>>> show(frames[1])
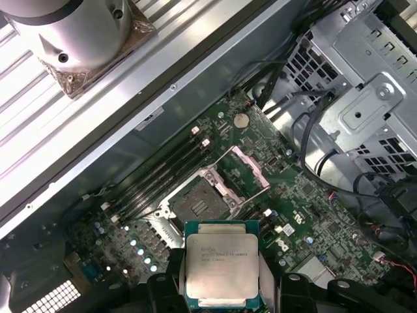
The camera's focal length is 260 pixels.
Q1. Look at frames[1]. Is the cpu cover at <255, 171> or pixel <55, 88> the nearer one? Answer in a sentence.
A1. The cpu cover at <255, 171> is closer.

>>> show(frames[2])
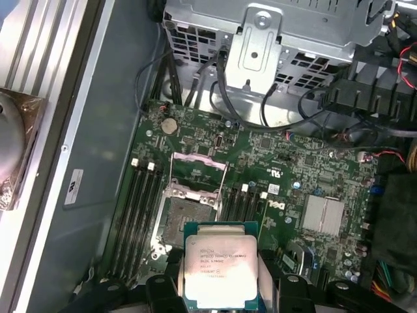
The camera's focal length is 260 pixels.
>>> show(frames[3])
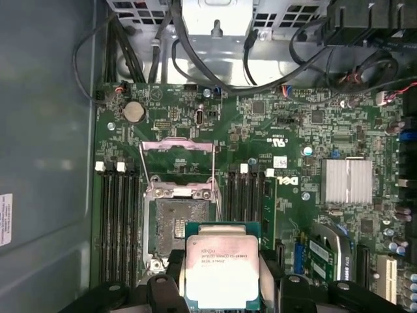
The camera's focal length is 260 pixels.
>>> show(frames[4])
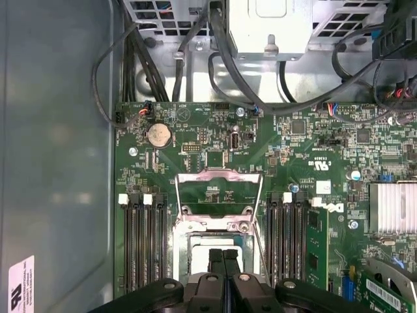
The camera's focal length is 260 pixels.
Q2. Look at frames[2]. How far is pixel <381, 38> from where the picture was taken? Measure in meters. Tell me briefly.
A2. Depth: 0.242 m.

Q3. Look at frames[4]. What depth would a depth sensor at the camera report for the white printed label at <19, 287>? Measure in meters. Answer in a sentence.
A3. The camera is 0.116 m from the white printed label at <19, 287>.

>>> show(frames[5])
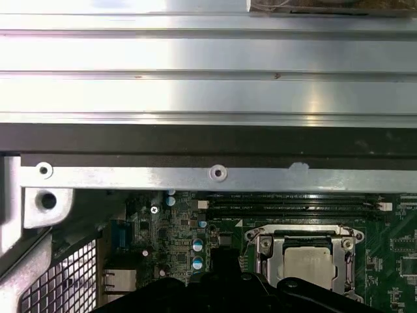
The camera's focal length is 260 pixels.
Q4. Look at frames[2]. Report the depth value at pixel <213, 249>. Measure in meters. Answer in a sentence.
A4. The depth is 0.154 m.

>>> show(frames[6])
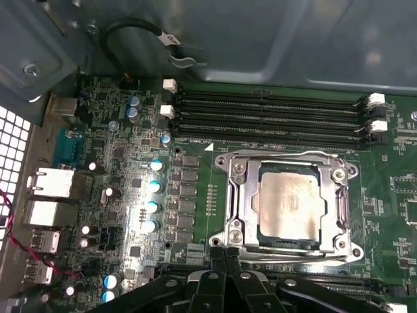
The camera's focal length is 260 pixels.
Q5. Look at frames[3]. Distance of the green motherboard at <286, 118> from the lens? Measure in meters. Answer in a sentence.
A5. It's 0.253 m away.

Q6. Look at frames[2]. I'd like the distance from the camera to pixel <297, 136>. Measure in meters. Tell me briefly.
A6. Estimated at 0.325 m.

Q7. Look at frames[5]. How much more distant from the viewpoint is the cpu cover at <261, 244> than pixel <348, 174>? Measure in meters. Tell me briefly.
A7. Around 0.143 m, I think.

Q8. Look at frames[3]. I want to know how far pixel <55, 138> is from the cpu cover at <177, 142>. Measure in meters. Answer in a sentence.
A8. It's about 0.105 m.

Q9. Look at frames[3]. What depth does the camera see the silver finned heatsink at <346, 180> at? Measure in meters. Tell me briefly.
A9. About 0.241 m from the camera.

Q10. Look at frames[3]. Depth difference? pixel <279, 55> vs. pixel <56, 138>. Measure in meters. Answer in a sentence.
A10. The gap is 0.073 m.

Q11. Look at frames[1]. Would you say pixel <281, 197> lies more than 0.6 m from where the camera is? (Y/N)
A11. N.

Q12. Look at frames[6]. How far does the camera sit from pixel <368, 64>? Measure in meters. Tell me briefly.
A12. Close to 0.170 m.

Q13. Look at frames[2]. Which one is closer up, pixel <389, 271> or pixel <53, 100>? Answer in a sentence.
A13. It's pixel <389, 271>.

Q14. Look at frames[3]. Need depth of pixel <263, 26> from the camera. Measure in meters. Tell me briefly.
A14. Roughly 0.260 m from the viewpoint.

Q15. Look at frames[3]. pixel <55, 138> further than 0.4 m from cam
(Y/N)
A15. N.

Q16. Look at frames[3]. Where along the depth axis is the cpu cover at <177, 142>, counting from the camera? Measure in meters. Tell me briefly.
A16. 0.254 m or so.

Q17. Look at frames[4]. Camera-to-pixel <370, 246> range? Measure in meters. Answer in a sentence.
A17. The depth is 0.226 m.

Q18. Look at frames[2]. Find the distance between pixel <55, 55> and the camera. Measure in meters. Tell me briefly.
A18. Looks like 0.362 m.

